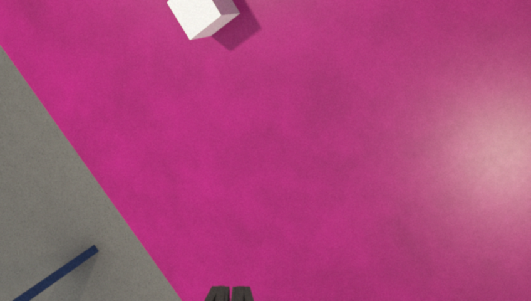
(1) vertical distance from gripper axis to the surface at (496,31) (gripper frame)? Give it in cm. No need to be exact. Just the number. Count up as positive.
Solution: 2
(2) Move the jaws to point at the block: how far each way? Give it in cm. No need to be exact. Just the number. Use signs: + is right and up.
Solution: -4, 2
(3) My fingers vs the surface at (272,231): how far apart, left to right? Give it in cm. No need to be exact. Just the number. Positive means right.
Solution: 1
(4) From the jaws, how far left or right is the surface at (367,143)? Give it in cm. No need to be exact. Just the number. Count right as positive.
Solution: 9
